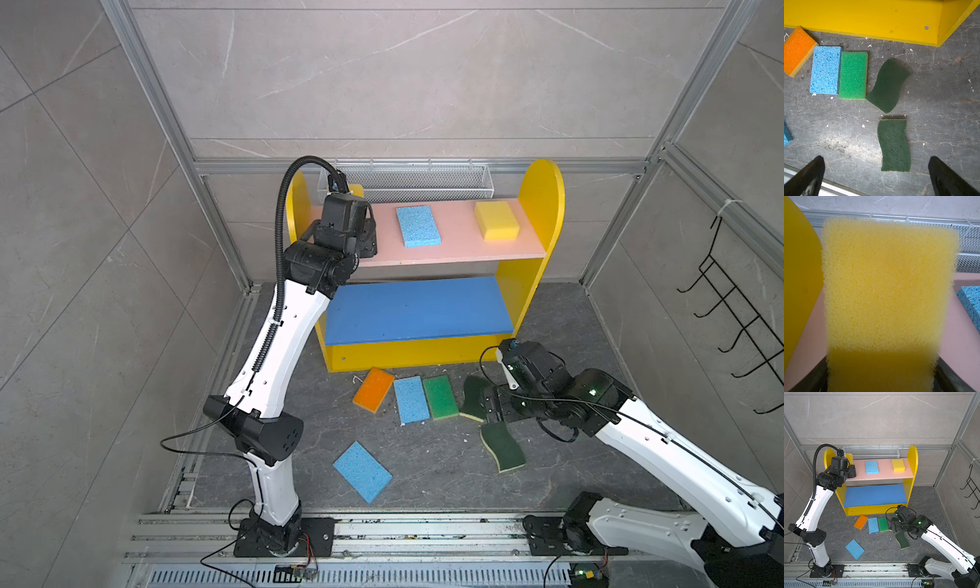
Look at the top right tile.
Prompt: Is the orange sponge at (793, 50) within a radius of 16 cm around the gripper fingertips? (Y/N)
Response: N

